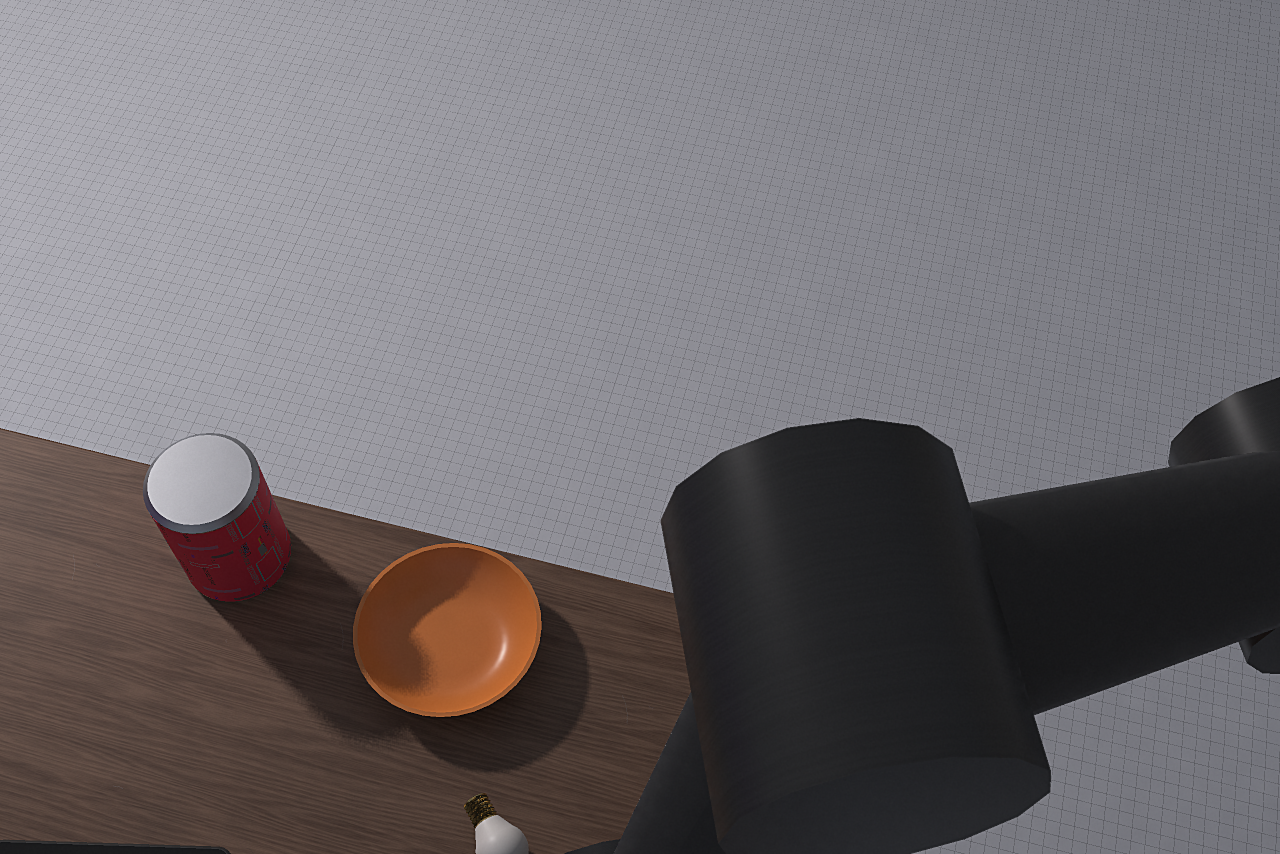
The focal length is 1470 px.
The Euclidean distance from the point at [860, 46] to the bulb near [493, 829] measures 1.83 metres.
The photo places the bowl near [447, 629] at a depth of 1.00 metres.
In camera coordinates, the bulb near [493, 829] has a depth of 0.90 metres.
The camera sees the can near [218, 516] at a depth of 0.92 metres.
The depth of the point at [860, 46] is 2.44 metres.
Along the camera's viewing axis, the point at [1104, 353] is 2.12 metres out.
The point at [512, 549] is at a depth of 1.95 metres.
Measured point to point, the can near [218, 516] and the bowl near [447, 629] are 0.17 metres apart.
